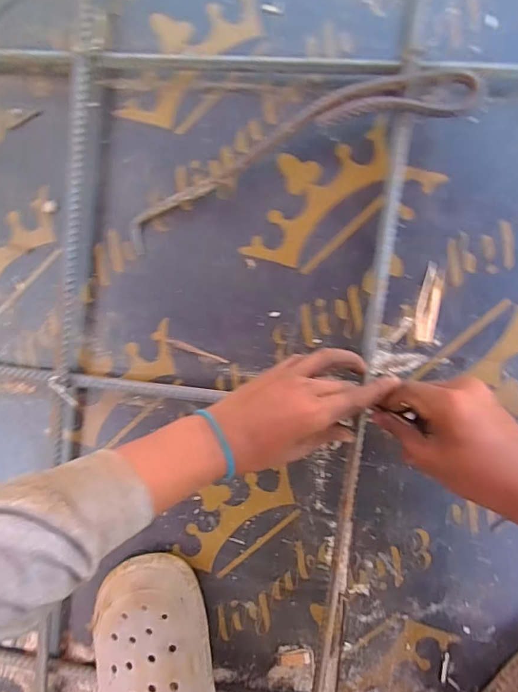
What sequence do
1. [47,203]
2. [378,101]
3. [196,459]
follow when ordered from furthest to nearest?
[47,203]
[378,101]
[196,459]

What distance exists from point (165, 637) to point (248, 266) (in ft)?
1.190

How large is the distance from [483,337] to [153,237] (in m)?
0.327

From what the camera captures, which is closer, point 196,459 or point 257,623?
point 196,459

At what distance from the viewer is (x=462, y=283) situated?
1.387 feet

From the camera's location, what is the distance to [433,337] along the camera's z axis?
0.429 meters

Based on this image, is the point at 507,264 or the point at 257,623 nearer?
the point at 507,264

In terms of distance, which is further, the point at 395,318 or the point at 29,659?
the point at 29,659

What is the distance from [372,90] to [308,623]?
509 millimetres

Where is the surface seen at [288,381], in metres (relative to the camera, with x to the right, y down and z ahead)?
(0.023, 0.028, 0.356)

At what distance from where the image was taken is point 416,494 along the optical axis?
1.462 ft

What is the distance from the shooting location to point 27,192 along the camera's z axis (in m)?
0.459

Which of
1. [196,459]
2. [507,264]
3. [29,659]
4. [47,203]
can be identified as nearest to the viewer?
[196,459]

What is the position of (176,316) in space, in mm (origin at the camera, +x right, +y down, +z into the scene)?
(-81, -29, 451)

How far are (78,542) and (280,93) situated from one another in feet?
1.288

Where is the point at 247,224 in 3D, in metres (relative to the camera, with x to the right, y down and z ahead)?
(-0.011, -0.115, 0.435)

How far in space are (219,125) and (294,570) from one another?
1.455 ft

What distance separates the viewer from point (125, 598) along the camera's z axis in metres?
0.442

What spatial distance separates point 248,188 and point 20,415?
0.327 meters

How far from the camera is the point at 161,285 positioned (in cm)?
45.0

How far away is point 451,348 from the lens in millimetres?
429

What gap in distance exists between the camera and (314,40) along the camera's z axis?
0.415 metres

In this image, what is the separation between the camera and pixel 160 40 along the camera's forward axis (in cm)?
43.1
